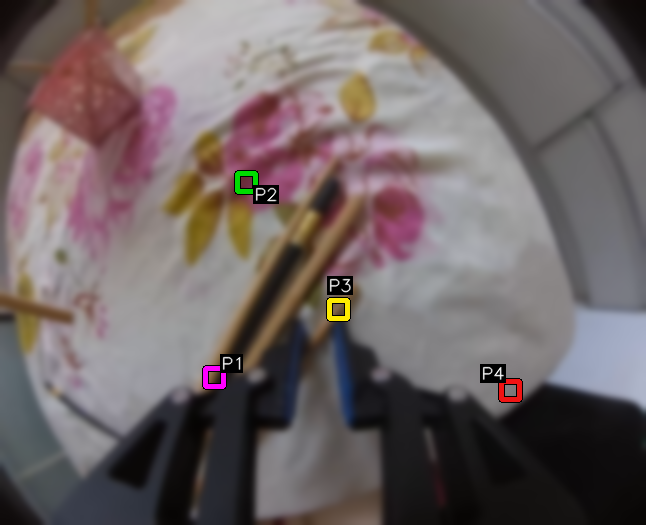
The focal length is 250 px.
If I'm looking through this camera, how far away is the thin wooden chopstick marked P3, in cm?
12.4 cm
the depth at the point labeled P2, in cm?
13.3 cm
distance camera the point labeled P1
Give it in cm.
12.2 cm
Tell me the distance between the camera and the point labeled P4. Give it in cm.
11.5 cm
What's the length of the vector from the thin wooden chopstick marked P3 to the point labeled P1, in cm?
8.0 cm
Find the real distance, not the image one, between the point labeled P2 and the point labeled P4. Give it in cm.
21.7 cm
